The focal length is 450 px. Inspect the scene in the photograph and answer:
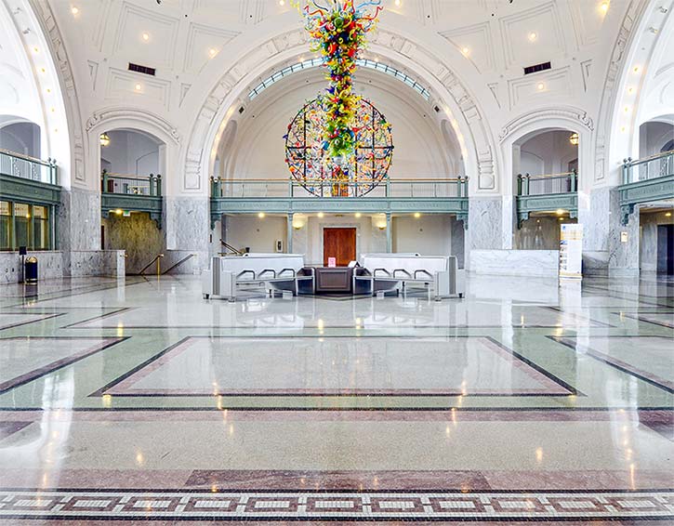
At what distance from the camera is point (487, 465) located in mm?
2281

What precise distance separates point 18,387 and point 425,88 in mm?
21873

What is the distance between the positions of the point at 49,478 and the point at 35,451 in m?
0.38

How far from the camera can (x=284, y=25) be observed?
2086 cm

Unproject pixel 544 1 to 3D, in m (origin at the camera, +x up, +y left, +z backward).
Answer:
(10.82, -8.57, -18.66)

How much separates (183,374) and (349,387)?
1509mm

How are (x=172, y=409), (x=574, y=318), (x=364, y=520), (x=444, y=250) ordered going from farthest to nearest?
(x=444, y=250) > (x=574, y=318) > (x=172, y=409) > (x=364, y=520)

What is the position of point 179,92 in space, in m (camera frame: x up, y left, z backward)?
(7.87, 7.25, -20.83)

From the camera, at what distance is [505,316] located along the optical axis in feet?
24.5

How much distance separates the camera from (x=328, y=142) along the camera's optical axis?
357 inches

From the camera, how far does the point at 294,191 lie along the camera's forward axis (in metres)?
25.5

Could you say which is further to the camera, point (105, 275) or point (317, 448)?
point (105, 275)

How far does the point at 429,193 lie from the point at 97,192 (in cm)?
1649

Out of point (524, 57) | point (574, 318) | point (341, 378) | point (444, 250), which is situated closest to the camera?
point (341, 378)

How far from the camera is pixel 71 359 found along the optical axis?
177 inches

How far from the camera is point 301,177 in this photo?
24.9 metres

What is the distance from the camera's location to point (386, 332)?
6.00 m

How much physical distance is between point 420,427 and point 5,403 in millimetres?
2911

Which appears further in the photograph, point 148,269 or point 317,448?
point 148,269

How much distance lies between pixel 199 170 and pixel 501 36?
15.0 metres

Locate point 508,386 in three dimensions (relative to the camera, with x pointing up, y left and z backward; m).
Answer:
(-0.99, -1.38, -3.62)

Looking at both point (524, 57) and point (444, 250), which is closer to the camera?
point (524, 57)

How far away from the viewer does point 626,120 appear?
17938mm
